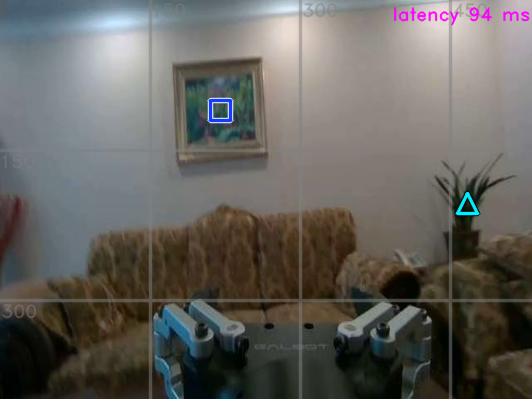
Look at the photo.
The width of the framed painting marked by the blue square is 2.5 ft.
